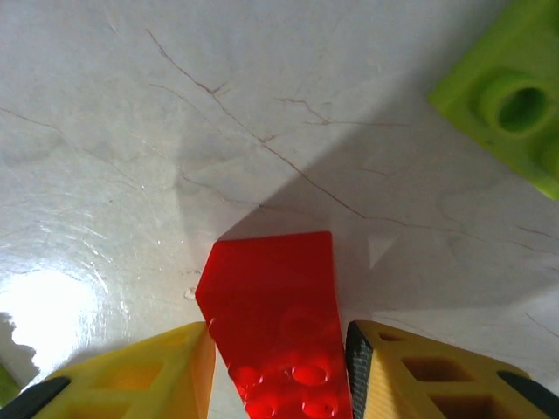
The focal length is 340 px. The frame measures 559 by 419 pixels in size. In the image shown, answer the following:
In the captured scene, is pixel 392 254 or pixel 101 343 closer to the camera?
pixel 392 254

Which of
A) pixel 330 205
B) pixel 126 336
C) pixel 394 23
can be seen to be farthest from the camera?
pixel 126 336

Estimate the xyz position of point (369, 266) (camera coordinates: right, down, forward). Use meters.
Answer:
(0.025, 0.015, 0.092)

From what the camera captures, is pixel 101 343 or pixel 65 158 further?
pixel 101 343

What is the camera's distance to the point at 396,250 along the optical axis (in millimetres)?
88

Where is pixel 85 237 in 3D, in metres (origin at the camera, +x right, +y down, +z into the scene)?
(-0.054, 0.008, 0.097)

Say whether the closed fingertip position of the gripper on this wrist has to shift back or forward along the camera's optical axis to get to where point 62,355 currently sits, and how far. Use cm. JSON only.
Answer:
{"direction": "forward", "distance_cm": 3.9}

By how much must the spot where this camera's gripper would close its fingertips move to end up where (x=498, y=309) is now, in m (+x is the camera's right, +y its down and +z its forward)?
(0.061, -0.007, 0.003)

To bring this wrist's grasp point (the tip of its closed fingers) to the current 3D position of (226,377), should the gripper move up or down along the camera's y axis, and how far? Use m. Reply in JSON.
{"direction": "down", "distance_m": 0.028}

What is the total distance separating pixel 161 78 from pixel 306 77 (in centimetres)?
3.0

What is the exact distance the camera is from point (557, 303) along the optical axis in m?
0.092

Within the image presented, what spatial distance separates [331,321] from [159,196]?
0.051 meters

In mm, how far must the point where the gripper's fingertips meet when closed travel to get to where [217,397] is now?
66

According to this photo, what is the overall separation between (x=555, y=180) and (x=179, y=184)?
0.252 feet

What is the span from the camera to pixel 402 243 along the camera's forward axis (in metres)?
0.087

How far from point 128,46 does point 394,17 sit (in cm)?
5.1

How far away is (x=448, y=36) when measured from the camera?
6.1 centimetres

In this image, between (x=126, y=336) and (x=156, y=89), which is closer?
(x=156, y=89)

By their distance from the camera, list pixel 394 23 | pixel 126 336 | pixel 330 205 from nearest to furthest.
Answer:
pixel 394 23 → pixel 330 205 → pixel 126 336

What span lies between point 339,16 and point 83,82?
0.054 metres

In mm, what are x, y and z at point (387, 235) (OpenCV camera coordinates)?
(28, 6, 86)

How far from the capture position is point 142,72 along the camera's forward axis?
0.229 ft

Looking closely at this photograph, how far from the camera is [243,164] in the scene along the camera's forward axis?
79 mm

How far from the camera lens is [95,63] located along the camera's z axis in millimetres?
70

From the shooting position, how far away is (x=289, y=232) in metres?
0.088

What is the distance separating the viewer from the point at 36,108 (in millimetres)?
76

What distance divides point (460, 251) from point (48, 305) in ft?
0.424
